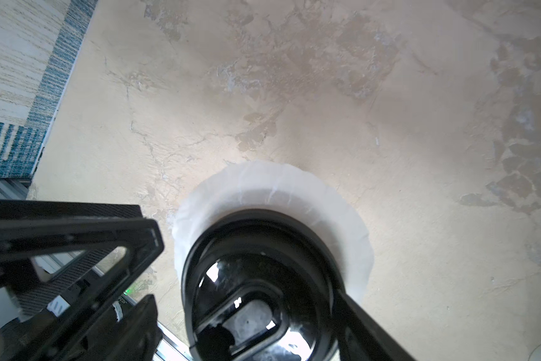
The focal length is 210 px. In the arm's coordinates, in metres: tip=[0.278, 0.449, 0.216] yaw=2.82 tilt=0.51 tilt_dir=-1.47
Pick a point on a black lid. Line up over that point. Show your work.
Black lid: pixel (261, 250)
Where the gripper would land: (250, 304)
Error right in the image: about 0.005 m
Error up in the image: about 0.024 m
Image right, in the arm's axes = (cos(yaw), sin(yaw)) = (cos(2.82), sin(2.82)) = (-0.949, 0.316)
Image up, in the arm's axes = (-sin(yaw), cos(yaw)) = (-0.316, -0.949)
Move = error right * image right + error up * image up = 0.005 * (-0.949, 0.316) + 0.024 * (-0.316, -0.949) = (-0.012, -0.021) m
Goal = tip + move = (0.278, 0.449) + (-0.012, -0.021) = (0.266, 0.428) m
Length of the move = sqrt((-0.012)^2 + (-0.021)^2) = 0.024 m
Lined up already (within 0.02 m)? 0.024 >= 0.02, so no
